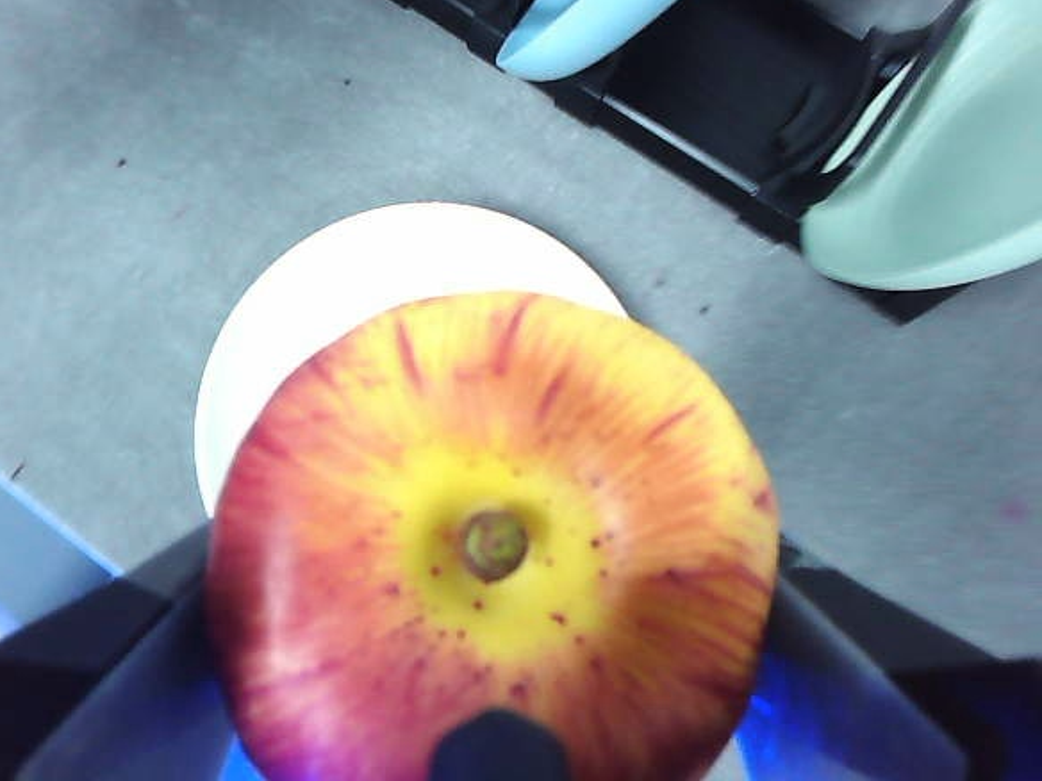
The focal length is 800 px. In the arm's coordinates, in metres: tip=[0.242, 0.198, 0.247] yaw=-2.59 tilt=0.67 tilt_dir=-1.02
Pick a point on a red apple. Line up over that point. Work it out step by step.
Red apple: at (493, 541)
Going straight down, the gripper lands at: (484, 505)
Gap right in the image ≈ 0.000 m
Gap up in the image ≈ -0.009 m
Image right, in the arm's axes = (cos(yaw), sin(yaw)) = (cos(-2.59), sin(-2.59)) = (-0.852, -0.524)
Image up, in the arm's axes = (-sin(yaw), cos(yaw)) = (0.524, -0.852)
Move = gap right × image right + gap up × image up = 0.000 × (-0.852, -0.524) + (-0.009) × (0.524, -0.852) = (-0.005, 0.008) m
Target = tip + move = (0.242, 0.198) + (-0.005, 0.008) = (0.237, 0.206) m
Length of the move = √((-0.005)² + 0.008²) = 0.009 m
Lined up already (within 0.02 m)? 0.009 < 0.02, so yes
